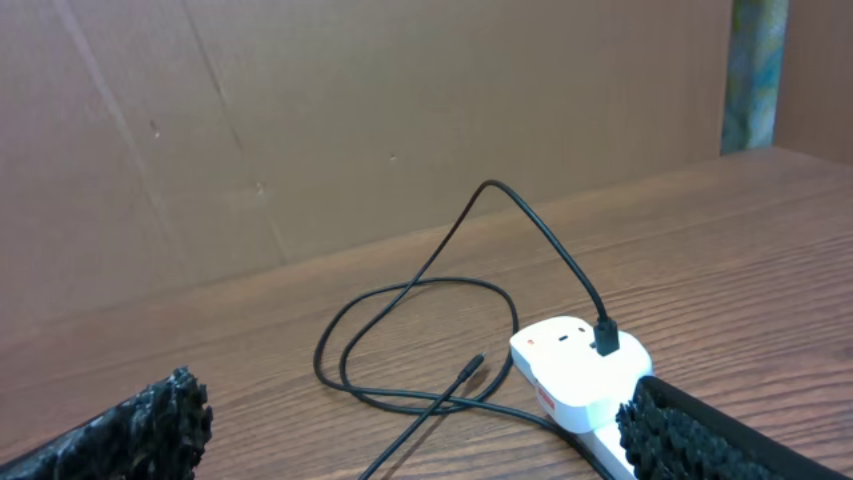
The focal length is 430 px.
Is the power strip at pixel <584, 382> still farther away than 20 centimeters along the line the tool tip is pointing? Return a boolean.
false
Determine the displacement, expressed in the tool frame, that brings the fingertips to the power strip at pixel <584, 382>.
right: 9 centimeters, down: 11 centimeters, forward: 12 centimeters
